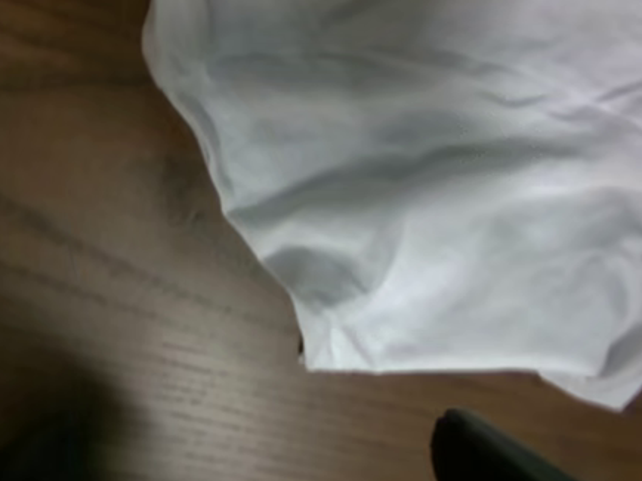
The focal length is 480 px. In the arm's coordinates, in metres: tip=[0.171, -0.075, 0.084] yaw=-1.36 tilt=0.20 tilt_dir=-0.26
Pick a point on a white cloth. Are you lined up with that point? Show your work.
White cloth: at (466, 145)
Going straight down, the gripper lands at: (235, 282)
Gap right in the picture ≈ 0.086 m
Gap up in the picture ≈ 0.053 m
Picture right, in the arm's axes = (cos(yaw), sin(yaw)) = (cos(-1.36), sin(-1.36)) = (0.209, -0.978)
Picture up, in the arm's axes = (-sin(yaw), cos(yaw)) = (0.978, 0.209)
Move = gap right × picture right + gap up × picture up = 0.086 × (0.209, -0.978) + 0.053 × (0.978, 0.209) = (0.070, -0.073) m
New position = tip + move = (0.171, -0.075) + (0.070, -0.073) = (0.241, -0.148) m
Distance to move = √(0.070² + (-0.073)²) = 0.101 m
Lined up (within 0.02 m)? 0.101 ≥ 0.02, so no
